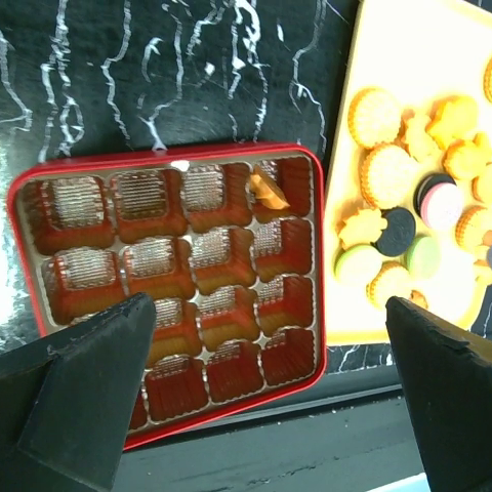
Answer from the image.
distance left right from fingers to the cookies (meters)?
Right 0.102 meters
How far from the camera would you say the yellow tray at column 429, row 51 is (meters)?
About 0.338 meters
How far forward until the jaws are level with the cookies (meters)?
About 0.180 meters
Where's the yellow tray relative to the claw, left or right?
Right
